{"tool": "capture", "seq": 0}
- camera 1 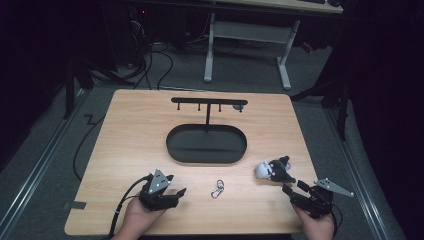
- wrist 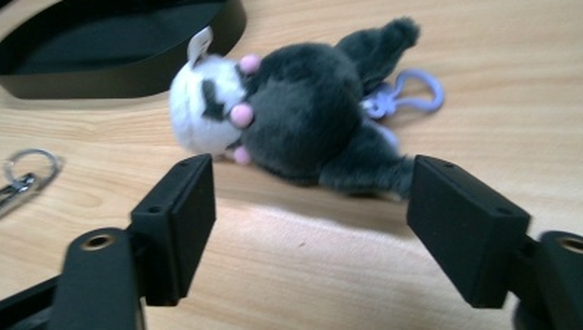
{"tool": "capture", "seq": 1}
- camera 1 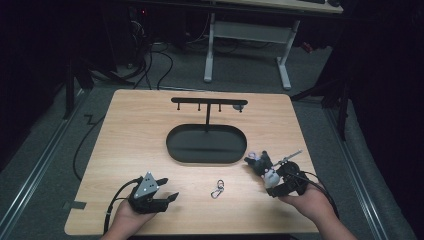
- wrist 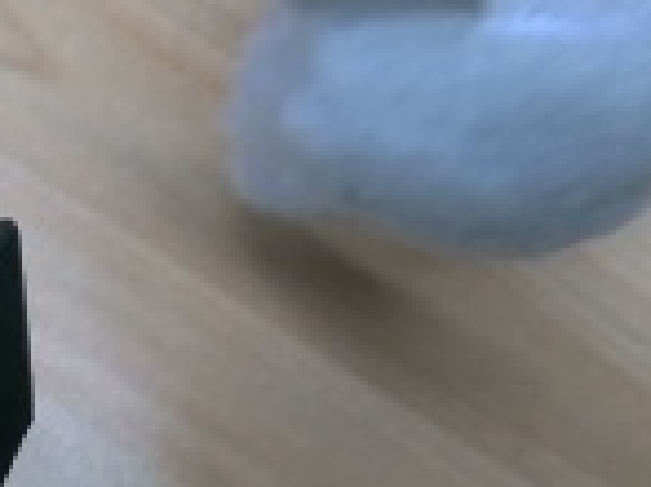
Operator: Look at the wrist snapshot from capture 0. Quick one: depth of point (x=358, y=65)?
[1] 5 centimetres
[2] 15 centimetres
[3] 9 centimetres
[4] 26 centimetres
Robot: [2] 15 centimetres
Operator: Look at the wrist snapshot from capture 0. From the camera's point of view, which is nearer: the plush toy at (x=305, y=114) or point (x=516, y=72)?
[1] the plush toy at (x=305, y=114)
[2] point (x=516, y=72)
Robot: [1] the plush toy at (x=305, y=114)
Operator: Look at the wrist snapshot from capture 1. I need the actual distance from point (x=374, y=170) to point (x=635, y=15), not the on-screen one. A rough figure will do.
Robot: 3 centimetres
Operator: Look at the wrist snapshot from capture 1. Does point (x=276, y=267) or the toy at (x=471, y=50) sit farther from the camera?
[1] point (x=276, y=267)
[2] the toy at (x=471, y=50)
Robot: [1] point (x=276, y=267)
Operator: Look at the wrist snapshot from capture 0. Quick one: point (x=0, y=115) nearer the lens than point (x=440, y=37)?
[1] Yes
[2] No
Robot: [2] No
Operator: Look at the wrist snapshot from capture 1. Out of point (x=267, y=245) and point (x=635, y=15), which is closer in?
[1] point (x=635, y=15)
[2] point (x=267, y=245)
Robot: [1] point (x=635, y=15)
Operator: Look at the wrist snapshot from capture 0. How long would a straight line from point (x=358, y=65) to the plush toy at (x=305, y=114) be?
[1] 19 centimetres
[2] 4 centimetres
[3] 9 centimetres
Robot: [2] 4 centimetres
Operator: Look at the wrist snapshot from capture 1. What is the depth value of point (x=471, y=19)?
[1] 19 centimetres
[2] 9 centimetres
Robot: [2] 9 centimetres
